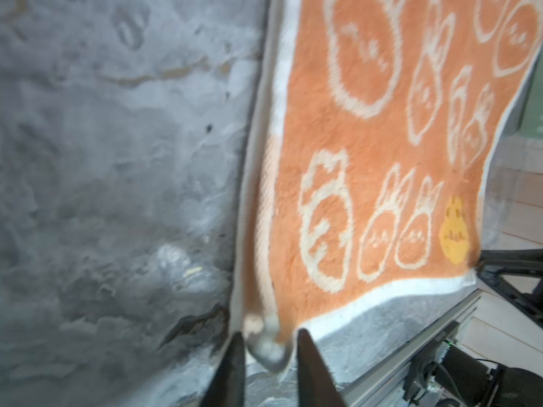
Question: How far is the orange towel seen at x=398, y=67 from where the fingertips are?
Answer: 12.8 cm.

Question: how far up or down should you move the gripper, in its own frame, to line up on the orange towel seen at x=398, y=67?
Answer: 9.1 cm up.

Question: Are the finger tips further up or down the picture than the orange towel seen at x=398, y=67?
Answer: Down.

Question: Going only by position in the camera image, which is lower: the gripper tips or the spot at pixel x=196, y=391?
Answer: The spot at pixel x=196, y=391.

